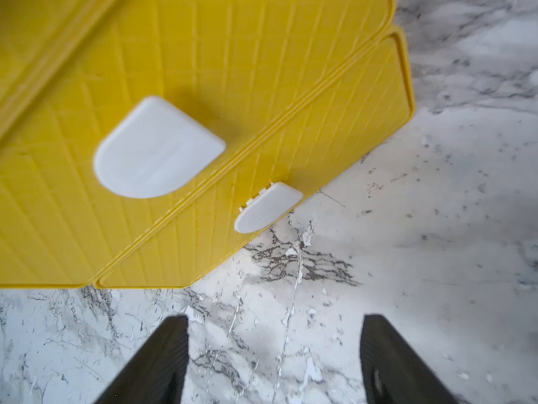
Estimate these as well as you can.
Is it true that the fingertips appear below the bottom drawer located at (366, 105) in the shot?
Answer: Yes.
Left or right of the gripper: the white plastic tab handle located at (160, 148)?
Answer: My answer: left.
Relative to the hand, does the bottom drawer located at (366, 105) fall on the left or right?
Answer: Should be right.
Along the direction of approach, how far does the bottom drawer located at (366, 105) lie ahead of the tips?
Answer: 7.6 centimeters forward.
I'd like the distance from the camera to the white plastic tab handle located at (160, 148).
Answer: 9.4 centimeters from the camera.
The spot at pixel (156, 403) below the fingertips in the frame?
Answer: Yes.
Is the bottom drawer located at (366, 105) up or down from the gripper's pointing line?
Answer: Go up.
